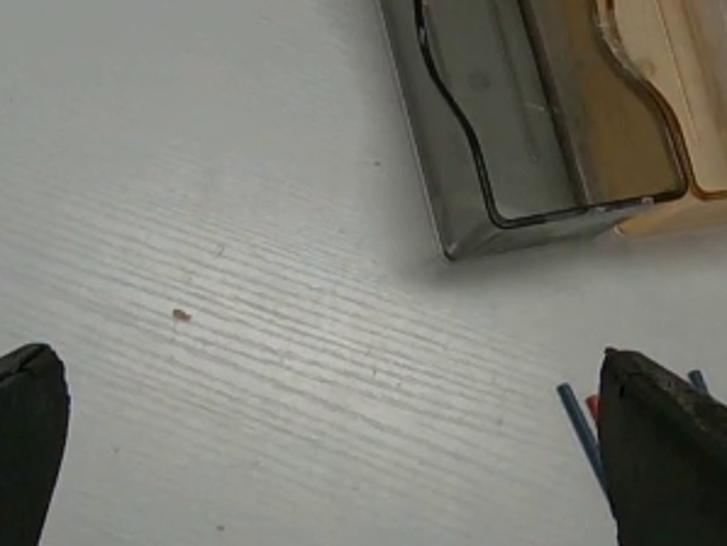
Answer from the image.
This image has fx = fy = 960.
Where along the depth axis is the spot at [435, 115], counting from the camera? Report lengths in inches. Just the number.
15.2
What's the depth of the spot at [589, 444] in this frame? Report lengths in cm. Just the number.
38.6
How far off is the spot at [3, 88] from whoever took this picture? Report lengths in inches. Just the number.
14.4
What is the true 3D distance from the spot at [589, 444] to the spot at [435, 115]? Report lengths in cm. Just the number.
14.6
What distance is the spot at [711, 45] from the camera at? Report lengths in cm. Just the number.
44.5
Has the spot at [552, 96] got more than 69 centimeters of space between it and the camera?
no
